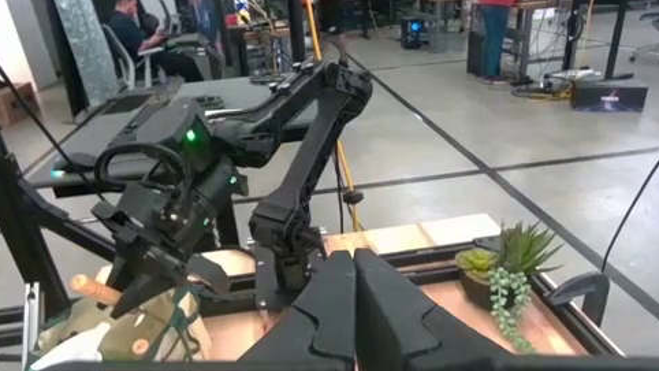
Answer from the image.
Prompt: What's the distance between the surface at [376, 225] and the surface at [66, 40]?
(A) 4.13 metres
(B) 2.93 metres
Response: A

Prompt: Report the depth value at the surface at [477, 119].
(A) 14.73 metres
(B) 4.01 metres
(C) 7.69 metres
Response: B

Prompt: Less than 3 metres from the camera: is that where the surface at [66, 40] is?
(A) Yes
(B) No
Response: B

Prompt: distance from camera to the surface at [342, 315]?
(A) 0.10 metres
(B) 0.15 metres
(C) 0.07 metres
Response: C

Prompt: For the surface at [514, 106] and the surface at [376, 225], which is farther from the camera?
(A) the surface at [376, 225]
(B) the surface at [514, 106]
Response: B

